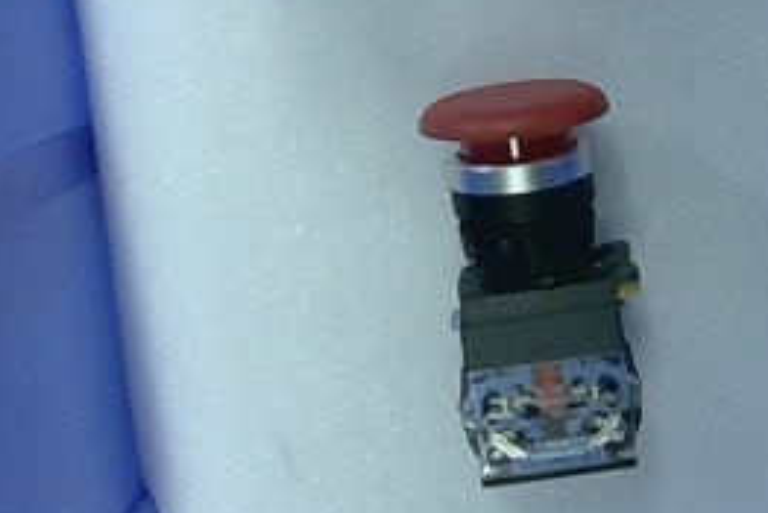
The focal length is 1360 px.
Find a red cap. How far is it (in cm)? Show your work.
Position in the image: (508, 124)
Edges: (423, 132), (604, 112)
Apparent size = sqrt((604 - 423)**2 + (132 - 112)**2) = 182 px
Physical size ~ 3.6 cm
Depth = focal length * physical size / apparent size = 1360 * 3.6 / 182 = 26.9 cm
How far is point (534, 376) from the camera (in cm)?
27.2
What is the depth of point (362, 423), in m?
0.30
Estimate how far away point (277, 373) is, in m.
0.30
